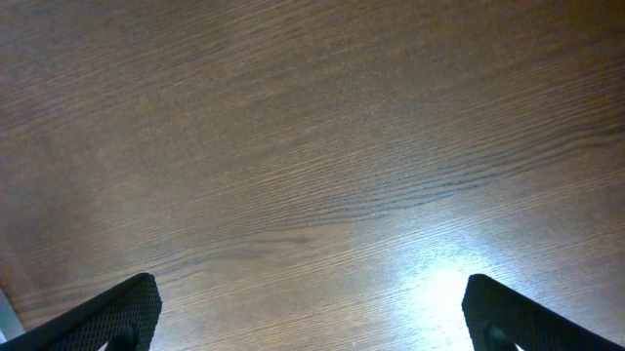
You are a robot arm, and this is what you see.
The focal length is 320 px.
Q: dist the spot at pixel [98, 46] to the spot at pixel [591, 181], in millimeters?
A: 441 mm
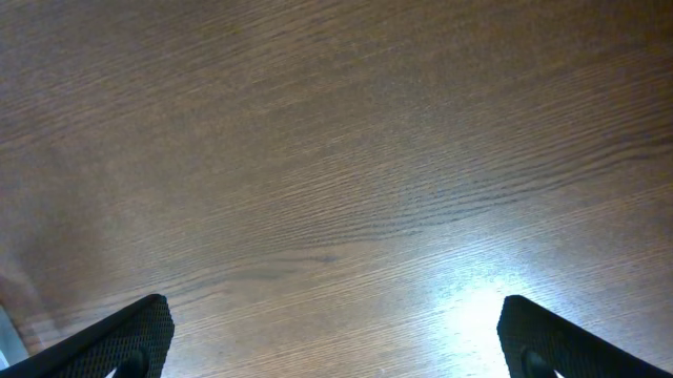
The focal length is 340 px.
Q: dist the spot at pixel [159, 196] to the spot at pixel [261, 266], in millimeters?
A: 104 mm
